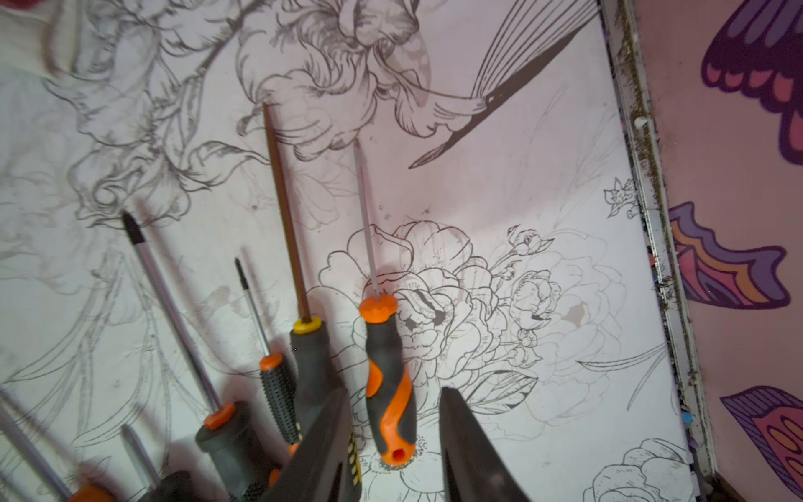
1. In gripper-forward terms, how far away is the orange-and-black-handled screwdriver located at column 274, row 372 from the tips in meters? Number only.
0.038
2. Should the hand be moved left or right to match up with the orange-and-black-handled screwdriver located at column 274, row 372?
left
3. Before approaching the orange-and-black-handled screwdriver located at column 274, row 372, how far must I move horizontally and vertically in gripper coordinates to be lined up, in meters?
left: 0.062, down: 0.029
